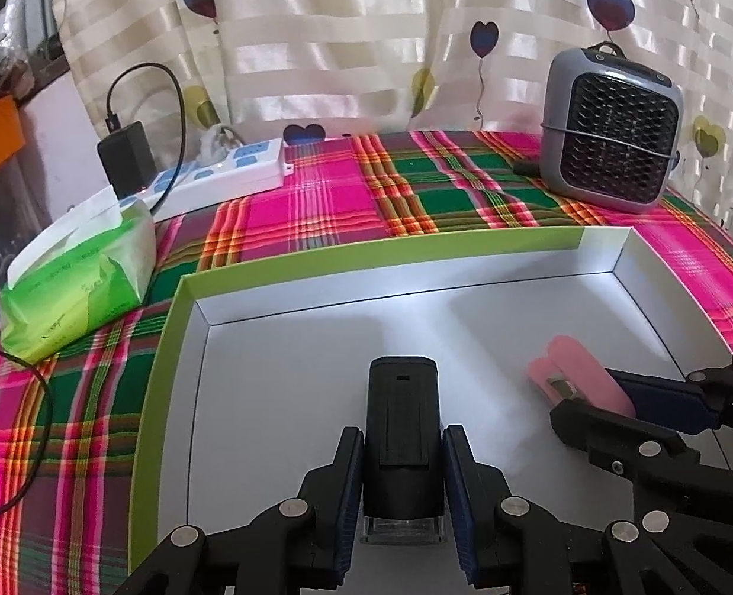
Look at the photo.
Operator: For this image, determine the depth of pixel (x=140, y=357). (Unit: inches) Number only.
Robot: 6.8
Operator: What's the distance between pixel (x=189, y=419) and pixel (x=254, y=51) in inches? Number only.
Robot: 13.2
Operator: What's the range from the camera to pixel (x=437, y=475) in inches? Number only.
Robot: 4.0
